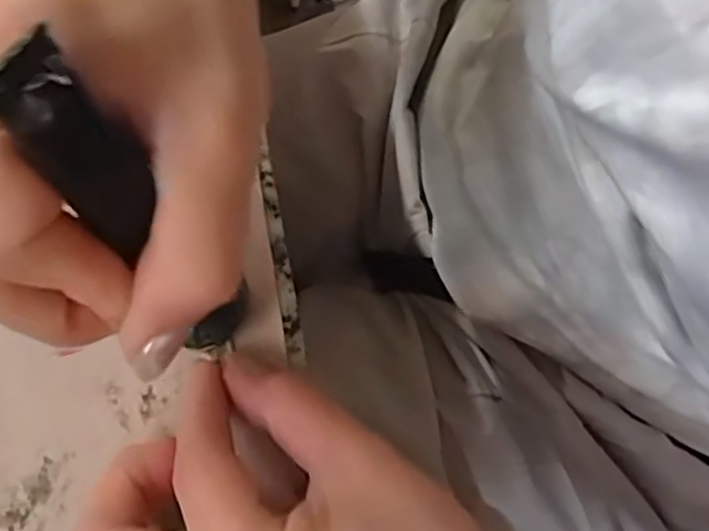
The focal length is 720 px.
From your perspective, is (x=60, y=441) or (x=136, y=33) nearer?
(x=136, y=33)

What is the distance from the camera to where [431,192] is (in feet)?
1.20

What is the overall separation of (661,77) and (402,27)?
0.22 metres

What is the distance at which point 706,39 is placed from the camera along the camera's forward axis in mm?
219

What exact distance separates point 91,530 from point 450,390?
21.4 cm

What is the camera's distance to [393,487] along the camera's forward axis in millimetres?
195

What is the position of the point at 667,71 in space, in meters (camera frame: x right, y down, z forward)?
(0.093, -0.059, 0.227)

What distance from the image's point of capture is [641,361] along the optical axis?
319 millimetres

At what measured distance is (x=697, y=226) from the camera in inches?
8.87

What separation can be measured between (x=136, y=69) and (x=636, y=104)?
0.16 metres

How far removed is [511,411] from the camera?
0.36m

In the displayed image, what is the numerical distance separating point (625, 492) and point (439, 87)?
21.1 cm

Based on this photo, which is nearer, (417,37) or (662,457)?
(662,457)

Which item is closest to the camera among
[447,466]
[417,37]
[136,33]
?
[136,33]

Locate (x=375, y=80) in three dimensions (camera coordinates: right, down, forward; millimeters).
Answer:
(11, -105, 405)

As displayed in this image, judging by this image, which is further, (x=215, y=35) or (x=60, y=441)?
(x=60, y=441)

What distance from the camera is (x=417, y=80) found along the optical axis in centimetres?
39.1

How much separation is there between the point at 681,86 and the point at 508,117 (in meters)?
0.13

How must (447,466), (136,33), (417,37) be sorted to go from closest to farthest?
(136,33) → (447,466) → (417,37)

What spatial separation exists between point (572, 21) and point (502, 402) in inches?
7.53

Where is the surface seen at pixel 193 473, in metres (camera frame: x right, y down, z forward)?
(-0.044, 0.056, 0.192)

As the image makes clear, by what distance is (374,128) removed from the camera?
40.1 centimetres

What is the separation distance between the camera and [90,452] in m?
0.23
